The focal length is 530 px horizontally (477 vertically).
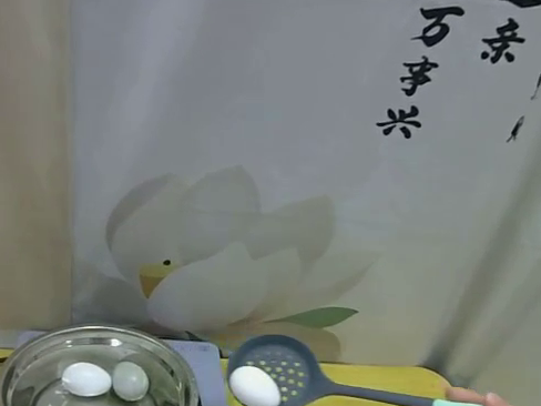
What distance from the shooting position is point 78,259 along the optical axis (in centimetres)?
63.4

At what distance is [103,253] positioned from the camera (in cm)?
63.9

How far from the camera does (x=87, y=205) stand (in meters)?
0.601

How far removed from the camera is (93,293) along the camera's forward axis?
0.667 m

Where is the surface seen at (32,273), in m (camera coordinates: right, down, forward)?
(-0.298, 0.095, 0.625)

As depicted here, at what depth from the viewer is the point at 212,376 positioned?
648 millimetres

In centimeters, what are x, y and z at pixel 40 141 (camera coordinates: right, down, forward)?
(-24.1, -7.4, 54.3)

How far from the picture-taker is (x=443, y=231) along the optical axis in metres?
0.752

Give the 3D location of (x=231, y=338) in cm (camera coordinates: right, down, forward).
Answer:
(-5.8, 22.5, 78.1)

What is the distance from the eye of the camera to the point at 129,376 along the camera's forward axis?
23.01 inches

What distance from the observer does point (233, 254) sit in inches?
27.53

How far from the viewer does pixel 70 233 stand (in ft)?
2.006

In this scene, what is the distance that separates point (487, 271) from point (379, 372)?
233 millimetres
